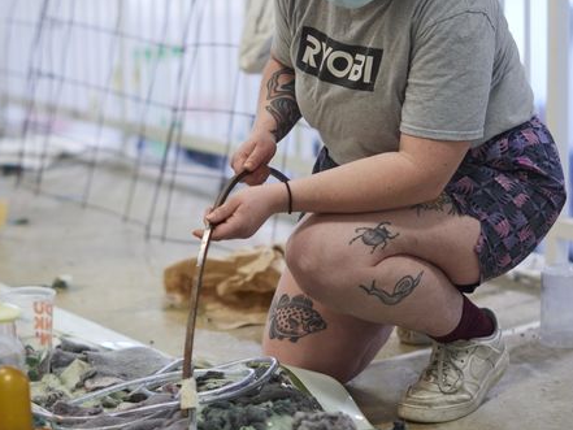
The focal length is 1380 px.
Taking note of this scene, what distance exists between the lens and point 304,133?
410cm

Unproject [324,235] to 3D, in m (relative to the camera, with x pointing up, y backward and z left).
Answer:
(-0.04, -2.41, -0.07)

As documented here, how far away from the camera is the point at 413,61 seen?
7.65ft

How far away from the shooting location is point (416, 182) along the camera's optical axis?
233 centimetres

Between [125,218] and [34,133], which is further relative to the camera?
[34,133]

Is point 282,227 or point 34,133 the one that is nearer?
point 282,227

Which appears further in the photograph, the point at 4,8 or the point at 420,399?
the point at 4,8

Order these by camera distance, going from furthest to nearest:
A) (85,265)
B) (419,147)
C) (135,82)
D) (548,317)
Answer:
(135,82)
(85,265)
(548,317)
(419,147)

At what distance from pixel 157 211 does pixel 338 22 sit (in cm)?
190

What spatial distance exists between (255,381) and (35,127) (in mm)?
3136

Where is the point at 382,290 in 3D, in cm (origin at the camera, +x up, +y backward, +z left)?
(-13, -241, -17)

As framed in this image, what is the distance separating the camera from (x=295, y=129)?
4079 millimetres

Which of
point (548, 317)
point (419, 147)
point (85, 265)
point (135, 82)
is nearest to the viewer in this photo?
point (419, 147)

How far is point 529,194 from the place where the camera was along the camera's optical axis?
251 centimetres

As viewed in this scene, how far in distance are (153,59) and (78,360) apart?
2254mm

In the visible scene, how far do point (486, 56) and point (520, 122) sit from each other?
0.23 meters

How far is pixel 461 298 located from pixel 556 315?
0.48m

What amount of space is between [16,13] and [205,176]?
1378mm

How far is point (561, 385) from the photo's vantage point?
272 centimetres

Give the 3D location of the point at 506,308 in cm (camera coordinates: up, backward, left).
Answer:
(-22, -324, -51)

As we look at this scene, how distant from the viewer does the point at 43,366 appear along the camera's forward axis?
2.63 m

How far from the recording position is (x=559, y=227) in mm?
3361

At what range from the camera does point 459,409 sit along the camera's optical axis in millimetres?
2532
